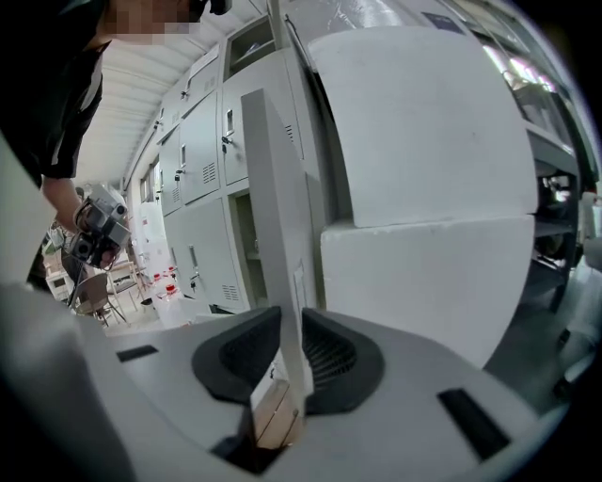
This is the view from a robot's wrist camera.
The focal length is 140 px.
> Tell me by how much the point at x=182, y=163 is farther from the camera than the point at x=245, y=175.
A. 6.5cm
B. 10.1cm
B
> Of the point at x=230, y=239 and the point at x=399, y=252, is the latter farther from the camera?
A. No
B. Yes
A
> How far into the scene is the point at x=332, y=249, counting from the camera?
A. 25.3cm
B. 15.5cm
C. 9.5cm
A
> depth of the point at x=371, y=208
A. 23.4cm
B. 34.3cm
A
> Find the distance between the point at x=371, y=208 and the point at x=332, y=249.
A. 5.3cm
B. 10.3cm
B
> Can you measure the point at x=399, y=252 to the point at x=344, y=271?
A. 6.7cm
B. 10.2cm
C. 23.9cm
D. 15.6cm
B
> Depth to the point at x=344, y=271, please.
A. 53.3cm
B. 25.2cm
B
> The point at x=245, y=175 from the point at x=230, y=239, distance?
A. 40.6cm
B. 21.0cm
B
